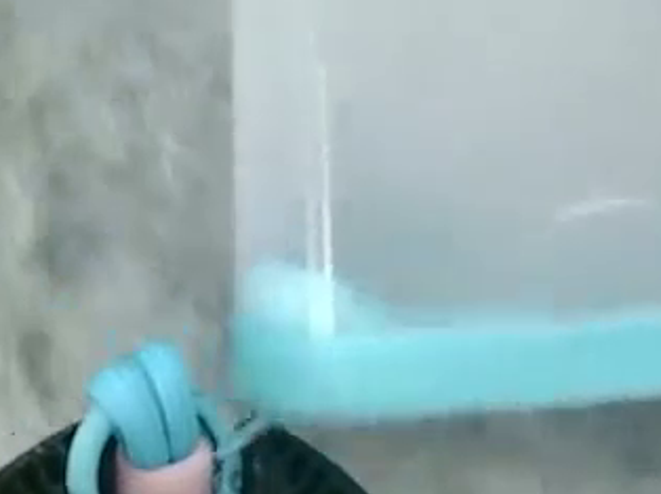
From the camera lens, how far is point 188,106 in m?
0.144

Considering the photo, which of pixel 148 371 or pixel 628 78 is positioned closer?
pixel 148 371

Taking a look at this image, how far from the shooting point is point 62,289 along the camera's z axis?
0.478 feet

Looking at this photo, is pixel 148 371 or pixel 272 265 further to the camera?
pixel 272 265

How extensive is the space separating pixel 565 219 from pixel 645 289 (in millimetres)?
18

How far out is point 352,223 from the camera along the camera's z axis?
15.1cm

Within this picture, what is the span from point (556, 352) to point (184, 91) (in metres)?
0.073

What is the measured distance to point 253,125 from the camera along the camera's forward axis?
0.147 meters

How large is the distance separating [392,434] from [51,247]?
2.48 inches

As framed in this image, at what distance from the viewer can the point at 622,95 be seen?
15.2 cm

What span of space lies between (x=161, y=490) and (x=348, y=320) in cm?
4.7

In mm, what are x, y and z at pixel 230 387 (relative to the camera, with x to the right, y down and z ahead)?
(-16, 23, 153)

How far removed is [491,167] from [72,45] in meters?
0.067

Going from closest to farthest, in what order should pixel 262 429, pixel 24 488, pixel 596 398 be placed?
pixel 24 488 < pixel 262 429 < pixel 596 398

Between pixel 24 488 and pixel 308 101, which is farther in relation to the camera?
pixel 308 101

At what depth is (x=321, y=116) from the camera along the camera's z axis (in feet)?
0.486

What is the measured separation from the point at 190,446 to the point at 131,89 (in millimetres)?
56

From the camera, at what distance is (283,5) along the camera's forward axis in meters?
0.145

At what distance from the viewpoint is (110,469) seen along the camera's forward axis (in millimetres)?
120

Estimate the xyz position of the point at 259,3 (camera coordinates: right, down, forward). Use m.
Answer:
(-0.011, -0.036, 0.144)

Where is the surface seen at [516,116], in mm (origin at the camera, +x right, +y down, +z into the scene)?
(28, -20, 150)

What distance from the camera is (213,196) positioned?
0.147 m

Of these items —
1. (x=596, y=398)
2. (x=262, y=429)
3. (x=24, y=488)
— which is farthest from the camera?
(x=596, y=398)
